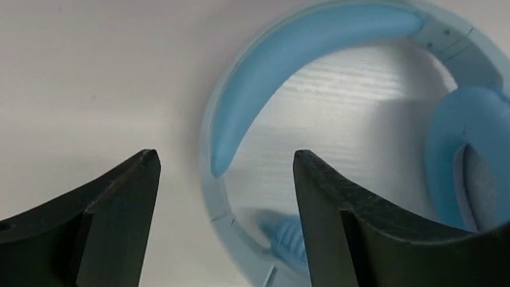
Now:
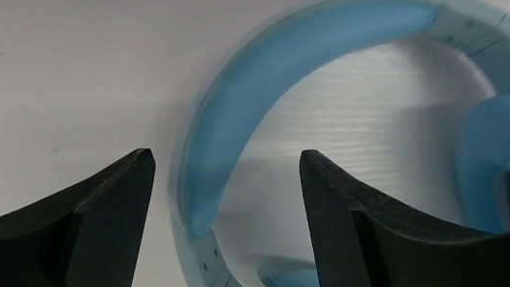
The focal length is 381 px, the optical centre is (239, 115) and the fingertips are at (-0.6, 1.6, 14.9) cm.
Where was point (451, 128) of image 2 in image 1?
[420, 120]
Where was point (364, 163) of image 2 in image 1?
[347, 141]
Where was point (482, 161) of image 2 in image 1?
[445, 141]
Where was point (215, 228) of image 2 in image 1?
[225, 179]
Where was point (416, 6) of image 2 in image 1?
[408, 12]
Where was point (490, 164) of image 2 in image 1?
[451, 143]
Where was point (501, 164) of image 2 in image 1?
[461, 142]
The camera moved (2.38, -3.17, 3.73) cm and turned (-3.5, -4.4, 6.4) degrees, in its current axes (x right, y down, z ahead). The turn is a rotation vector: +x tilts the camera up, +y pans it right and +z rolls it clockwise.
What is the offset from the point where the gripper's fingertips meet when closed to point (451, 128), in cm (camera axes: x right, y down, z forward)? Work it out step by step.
Match in image 1: (420, 120)
Lens distortion: small
With the camera's turn undone = (420, 120) rotated by (3.5, 4.4, -6.4) degrees = (456, 74)
Parallax in y = 74 - 128 = -54 px
Pixels from centre = 74 - 115 = -41 px
Depth = (focal length * move down - pixels from centre * move ahead) / parallax = (381 * (-3.17) - (-41) * 3.73) / (-54) = (-1207.77 - (-152.93)) / (-54) = -1054.84 / (-54) = 19.5 cm
Right of the camera = (x - centre x) * depth / focal length = (451 - 239) * 19.5 / 381 = 10.9 cm
Down from the camera = (y - centre y) * depth / focal length = (128 - 115) * 19.5 / 381 = 0.7 cm
From the fingertips = (right, down, depth) - fingertips = (10.9, 0.7, 19.5) - (-0.6, 1.6, 14.9) = (11.5, -0.9, 4.6) cm
Between the fingers? no
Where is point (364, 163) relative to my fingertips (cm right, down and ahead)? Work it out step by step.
Match in image 1: (347, 141)
Lens distortion: small
With the camera's turn undone = (347, 141) rotated by (3.5, 4.4, -6.4) degrees = (380, 104)
Parallax in y = 104 - 163 = -59 px
Pixels from centre = 104 - 115 = -11 px
Depth = (focal length * move down - pixels from centre * move ahead) / parallax = (381 * (-3.17) - (-11) * 3.73) / (-59) = (-1207.77 - (-41.03)) / (-59) = -1166.74 / (-59) = 19.8 cm
Right of the camera = (x - centre x) * depth / focal length = (364 - 239) * 19.8 / 381 = 6.5 cm
Down from the camera = (y - centre y) * depth / focal length = (163 - 115) * 19.8 / 381 = 2.5 cm
From the fingertips = (right, down, depth) - fingertips = (6.5, 2.5, 19.8) - (-0.6, 1.6, 14.9) = (7.1, 0.9, 4.9) cm
Between the fingers? no
